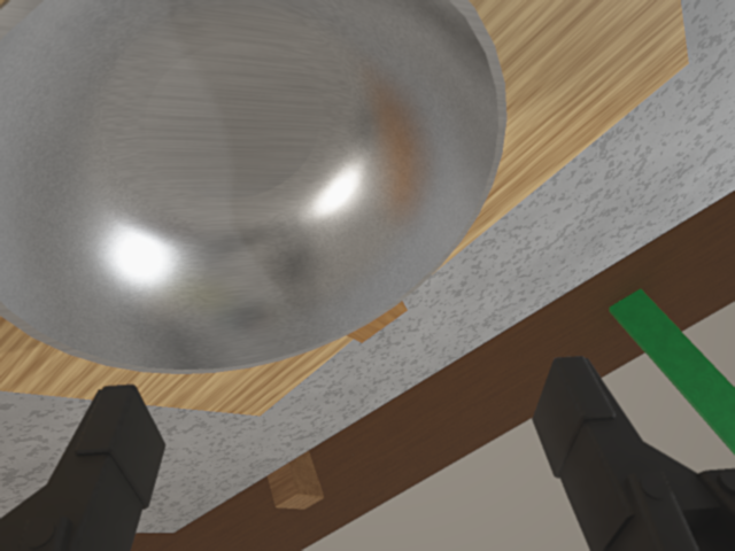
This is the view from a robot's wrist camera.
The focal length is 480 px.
Q1. Determine how far the end effector tips are from the bowl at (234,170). Report lengths in millimetres. Answer in JSON.
A1. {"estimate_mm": 113}

Q2. remaining gripper advance to the surface at (430,17)? Report lengths in millimetres. Answer in JSON.
A2. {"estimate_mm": 79}

Q3. Side of the surface at (36,62) with respect to the end effector: left or right? Answer in JSON.
A3. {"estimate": "left"}

Q4. Left or right of the claw is the surface at (17,127)? Answer in JSON.
A4. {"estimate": "left"}

Q5. How far to go forward till I'm level with the surface at (36,62)? Report lengths in millimetres. Answer in JSON.
A5. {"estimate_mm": 60}

Q6. How far ahead, along the approach direction, is the surface at (17,127) from the gripper fingers? Report lengths in millimetres. Answer in JSON.
A6. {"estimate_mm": 59}

